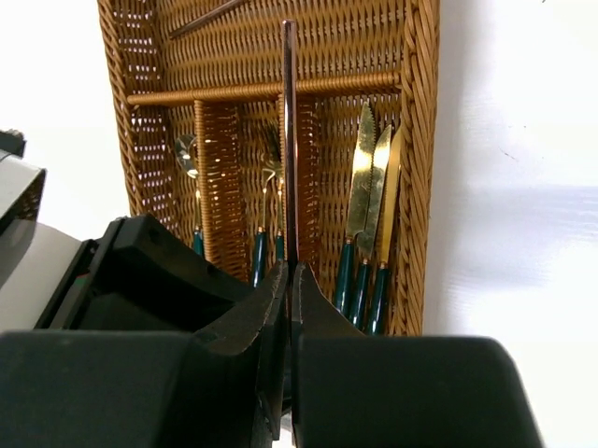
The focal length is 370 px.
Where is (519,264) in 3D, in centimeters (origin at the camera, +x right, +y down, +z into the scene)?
(15.7, 3.2, 26.9)

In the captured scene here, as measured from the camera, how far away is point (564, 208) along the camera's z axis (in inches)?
9.73

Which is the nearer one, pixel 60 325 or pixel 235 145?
pixel 60 325

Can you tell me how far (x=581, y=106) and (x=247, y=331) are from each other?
0.26 m

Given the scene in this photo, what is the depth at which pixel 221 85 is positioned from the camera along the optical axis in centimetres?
34.8

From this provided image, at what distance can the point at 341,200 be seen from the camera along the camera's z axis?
31.7 cm

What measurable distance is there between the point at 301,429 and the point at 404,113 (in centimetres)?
22.0

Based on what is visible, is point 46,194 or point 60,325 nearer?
point 60,325

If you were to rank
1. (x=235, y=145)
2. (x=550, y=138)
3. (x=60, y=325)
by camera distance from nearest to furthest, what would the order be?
(x=60, y=325) → (x=550, y=138) → (x=235, y=145)

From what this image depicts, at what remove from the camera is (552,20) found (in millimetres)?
226

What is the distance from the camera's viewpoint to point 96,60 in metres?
0.43

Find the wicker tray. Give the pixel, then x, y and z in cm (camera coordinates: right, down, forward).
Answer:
(422, 140), at (7.0, -4.9, 22.2)

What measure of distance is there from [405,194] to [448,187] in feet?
0.21

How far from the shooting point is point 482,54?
0.813 feet

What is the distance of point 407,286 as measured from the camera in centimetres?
25.4

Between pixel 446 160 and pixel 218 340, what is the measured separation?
0.817 ft

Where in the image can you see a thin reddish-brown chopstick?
[289,140]

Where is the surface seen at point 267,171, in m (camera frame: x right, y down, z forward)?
(-0.037, -0.047, 0.343)

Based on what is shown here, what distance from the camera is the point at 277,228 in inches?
14.00
